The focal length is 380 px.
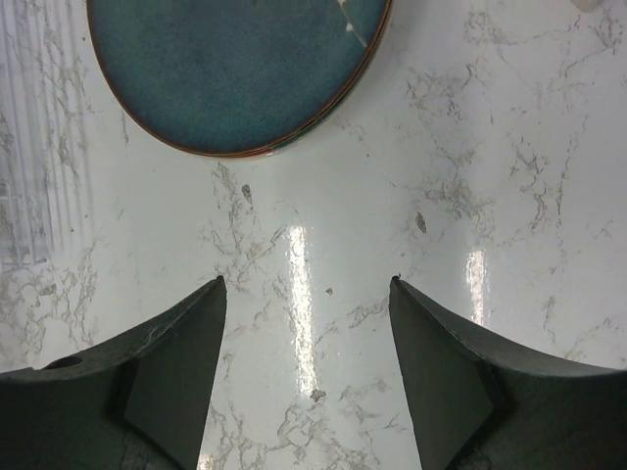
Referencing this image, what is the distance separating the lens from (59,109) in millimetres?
340

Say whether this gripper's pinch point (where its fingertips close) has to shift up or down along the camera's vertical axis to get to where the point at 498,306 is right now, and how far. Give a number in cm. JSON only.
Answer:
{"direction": "down", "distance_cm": 2.5}

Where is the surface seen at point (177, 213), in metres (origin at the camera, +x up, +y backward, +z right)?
(0.018, -0.312, -0.109)

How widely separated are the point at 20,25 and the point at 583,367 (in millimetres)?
468

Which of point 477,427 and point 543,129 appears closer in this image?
point 477,427

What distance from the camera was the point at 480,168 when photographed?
23.7 centimetres

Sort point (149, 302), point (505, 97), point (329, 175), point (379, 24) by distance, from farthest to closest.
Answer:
point (149, 302)
point (329, 175)
point (505, 97)
point (379, 24)

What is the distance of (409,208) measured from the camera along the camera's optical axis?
0.253 metres

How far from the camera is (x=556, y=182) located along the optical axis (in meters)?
0.225

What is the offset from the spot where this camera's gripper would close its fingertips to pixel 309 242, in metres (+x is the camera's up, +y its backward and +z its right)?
(0.016, -0.130, 0.000)

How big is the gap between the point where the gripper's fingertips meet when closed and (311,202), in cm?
13.3

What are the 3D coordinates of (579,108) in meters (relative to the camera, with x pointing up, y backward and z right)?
(0.073, -0.217, 0.153)

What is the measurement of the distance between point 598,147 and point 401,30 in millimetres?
136

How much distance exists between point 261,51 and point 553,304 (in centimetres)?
24.4

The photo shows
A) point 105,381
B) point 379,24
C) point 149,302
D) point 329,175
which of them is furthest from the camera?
point 149,302

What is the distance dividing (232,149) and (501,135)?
0.166m

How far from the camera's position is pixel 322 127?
26.6cm

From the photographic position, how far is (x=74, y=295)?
0.360 metres

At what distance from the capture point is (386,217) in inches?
10.20

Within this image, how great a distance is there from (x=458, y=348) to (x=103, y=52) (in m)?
0.300

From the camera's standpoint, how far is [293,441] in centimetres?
30.2

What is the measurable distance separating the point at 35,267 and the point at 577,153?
45.9 centimetres

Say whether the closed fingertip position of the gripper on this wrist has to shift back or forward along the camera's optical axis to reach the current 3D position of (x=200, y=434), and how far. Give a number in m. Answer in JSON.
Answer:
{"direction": "back", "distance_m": 0.032}

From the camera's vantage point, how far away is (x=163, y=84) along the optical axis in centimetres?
26.7

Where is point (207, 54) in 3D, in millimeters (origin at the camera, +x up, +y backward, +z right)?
(125, -263, -72)

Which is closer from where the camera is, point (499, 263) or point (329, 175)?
point (499, 263)

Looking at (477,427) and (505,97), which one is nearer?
(477,427)
